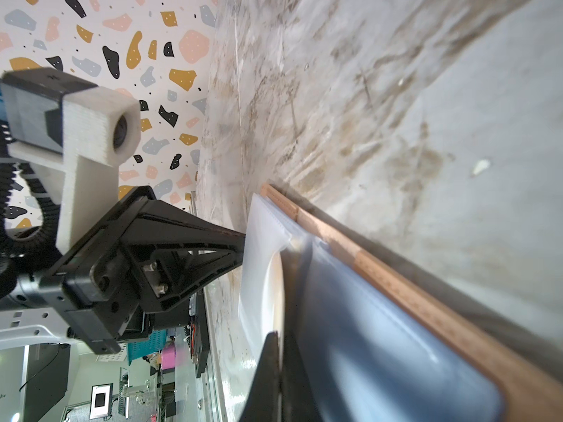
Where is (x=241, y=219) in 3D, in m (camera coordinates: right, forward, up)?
(-0.038, 0.221, -0.007)

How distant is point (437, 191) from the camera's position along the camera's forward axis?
0.064 meters

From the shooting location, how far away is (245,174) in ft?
0.712

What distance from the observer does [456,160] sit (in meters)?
0.060

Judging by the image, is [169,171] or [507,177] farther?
[169,171]

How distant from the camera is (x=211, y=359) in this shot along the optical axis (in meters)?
0.297

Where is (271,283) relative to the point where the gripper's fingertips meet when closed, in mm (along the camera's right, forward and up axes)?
(-5, 26, 16)

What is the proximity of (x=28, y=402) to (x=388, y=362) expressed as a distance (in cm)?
105.6

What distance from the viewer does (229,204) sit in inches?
10.40

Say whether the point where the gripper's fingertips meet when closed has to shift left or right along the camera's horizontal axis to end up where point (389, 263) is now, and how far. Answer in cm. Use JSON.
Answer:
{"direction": "right", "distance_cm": 3.4}

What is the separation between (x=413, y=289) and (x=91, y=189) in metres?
0.161

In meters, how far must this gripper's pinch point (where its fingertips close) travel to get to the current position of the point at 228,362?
0.171

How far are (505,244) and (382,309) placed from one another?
35 mm

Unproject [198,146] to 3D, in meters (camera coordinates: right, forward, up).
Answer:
(-0.208, 0.588, 0.149)

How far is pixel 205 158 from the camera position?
1.478 ft

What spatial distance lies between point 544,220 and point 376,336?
50mm

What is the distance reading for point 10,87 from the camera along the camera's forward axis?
9.8 cm

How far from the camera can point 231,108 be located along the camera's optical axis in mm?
286

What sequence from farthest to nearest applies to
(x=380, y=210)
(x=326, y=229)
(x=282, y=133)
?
(x=282, y=133) > (x=326, y=229) > (x=380, y=210)

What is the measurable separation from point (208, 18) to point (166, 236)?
51.4 cm

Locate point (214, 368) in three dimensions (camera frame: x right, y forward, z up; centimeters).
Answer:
(-7.9, 27.9, -17.3)

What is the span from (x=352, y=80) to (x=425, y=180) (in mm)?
52

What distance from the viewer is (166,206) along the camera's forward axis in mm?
154

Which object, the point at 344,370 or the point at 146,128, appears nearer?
the point at 344,370

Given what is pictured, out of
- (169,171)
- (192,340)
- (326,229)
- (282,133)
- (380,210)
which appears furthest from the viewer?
(169,171)

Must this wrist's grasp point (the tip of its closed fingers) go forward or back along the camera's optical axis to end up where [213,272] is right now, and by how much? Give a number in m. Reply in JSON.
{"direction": "forward", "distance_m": 0.075}

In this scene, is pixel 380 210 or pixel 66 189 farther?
pixel 66 189
